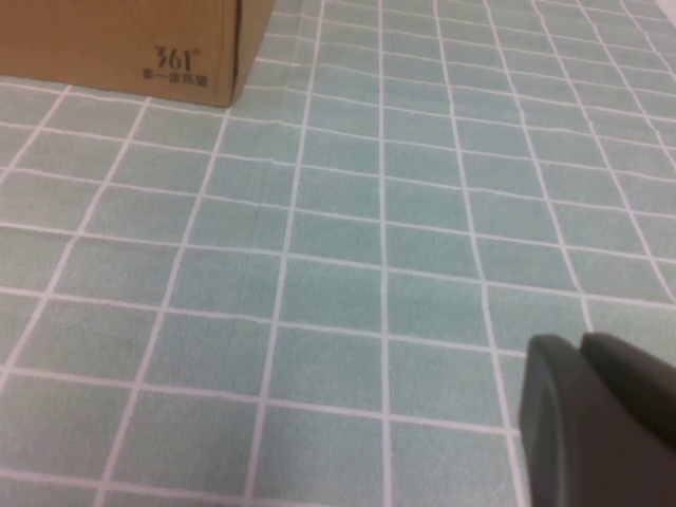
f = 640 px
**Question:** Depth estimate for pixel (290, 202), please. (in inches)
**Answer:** about 13.2 inches

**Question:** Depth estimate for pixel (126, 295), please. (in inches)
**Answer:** about 10.8 inches

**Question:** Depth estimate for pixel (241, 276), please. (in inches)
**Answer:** about 11.5 inches

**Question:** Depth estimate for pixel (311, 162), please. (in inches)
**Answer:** about 14.2 inches

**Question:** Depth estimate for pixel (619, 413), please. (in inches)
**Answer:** about 3.4 inches

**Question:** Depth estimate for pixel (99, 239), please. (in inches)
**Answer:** about 11.7 inches

